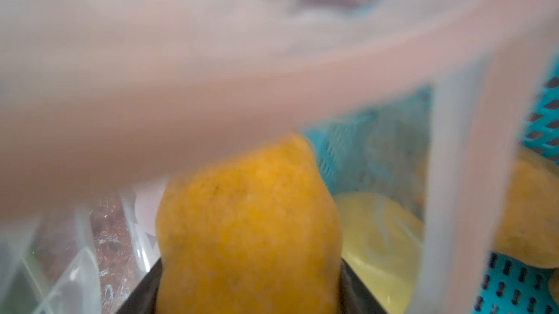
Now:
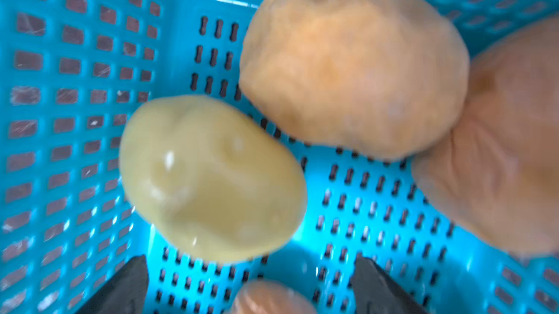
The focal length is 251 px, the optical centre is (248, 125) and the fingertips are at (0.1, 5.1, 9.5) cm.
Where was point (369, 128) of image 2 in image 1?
[535, 236]
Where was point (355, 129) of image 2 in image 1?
[523, 236]
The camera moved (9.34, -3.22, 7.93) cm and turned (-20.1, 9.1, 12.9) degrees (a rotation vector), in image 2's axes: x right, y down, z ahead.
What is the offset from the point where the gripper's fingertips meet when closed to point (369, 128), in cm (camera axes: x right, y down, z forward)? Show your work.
Match in image 1: (535, 236)
Lens distortion: small
Without the rotation = (535, 236) rotated by (20.1, -9.1, -12.9) degrees = (453, 84)
Parallax in x = 453 - 369 = 84 px
Pixels from centre = 453 - 248 = 205 px
Depth = (focal length * move right - pixels from centre * move ahead) / parallax = (251 * 9.34 - 205 * 7.93) / 84 = (2344.34 - 1625.65) / 84 = 718.69 / 84 = 8.6 cm
Right of the camera = (x - centre x) * depth / focal length = (369 - 248) * 8.6 / 251 = 4.1 cm
Down from the camera = (y - centre y) * depth / focal length = (128 - 125) * 8.6 / 251 = 0.1 cm
From the fingertips = (right, down, depth) - fingertips = (4.1, 0.1, 8.6) - (0.1, 5.1, 9.5) = (4.0, -5.0, -0.9) cm
Between the fingers? no
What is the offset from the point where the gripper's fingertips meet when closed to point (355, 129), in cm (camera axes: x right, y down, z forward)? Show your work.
Match in image 1: (523, 236)
Lens distortion: small
Without the rotation = (523, 236) rotated by (20.1, -9.1, -12.9) degrees = (444, 86)
Parallax in x = 444 - 355 = 89 px
Pixels from centre = 444 - 248 = 196 px
Depth = (focal length * move right - pixels from centre * move ahead) / parallax = (251 * 9.34 - 196 * 7.93) / 89 = (2344.34 - 1554.28) / 89 = 790.06 / 89 = 8.9 cm
Right of the camera = (x - centre x) * depth / focal length = (355 - 248) * 8.9 / 251 = 3.8 cm
Down from the camera = (y - centre y) * depth / focal length = (129 - 125) * 8.9 / 251 = 0.1 cm
From the fingertips = (right, down, depth) - fingertips = (3.8, 0.1, 8.9) - (0.1, 5.1, 9.5) = (3.7, -5.0, -0.6) cm
Between the fingers? no
